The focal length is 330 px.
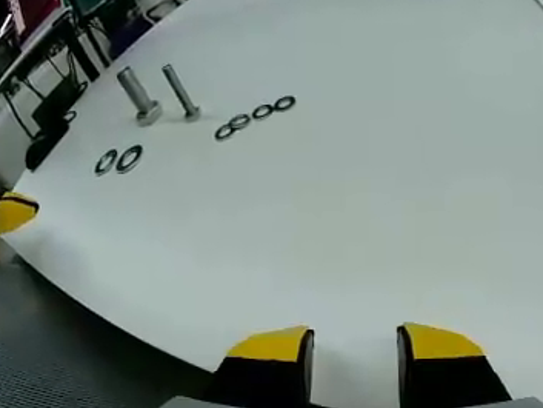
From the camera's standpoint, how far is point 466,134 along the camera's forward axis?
0.18 meters

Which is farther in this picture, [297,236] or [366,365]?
[297,236]

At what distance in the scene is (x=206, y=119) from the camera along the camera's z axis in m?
0.30

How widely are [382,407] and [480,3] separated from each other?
42.4cm

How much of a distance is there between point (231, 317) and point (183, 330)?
0.03 metres

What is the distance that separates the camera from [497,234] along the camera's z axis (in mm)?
134

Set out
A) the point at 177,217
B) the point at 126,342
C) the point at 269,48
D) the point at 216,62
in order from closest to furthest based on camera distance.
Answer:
the point at 126,342
the point at 177,217
the point at 269,48
the point at 216,62

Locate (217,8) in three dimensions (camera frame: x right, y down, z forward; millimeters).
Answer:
(-132, -401, 587)

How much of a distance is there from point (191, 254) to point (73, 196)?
221mm

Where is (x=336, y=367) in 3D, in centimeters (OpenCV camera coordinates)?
(2.6, 7.5, 13.2)

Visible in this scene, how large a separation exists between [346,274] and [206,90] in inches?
10.45

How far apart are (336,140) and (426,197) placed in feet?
0.26

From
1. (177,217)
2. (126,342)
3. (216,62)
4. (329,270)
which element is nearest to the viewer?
(329,270)

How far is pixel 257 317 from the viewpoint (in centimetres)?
16.2

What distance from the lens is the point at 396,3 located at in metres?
0.33

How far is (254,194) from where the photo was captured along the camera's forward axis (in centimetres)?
21.4

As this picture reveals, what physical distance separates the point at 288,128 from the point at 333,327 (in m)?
0.15

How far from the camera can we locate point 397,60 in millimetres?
250

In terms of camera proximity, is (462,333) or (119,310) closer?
(462,333)

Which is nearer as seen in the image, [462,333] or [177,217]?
[462,333]

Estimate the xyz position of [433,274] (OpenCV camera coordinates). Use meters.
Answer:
(0.075, 0.035, 0.138)

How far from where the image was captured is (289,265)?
17.3cm

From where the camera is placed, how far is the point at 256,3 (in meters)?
0.51
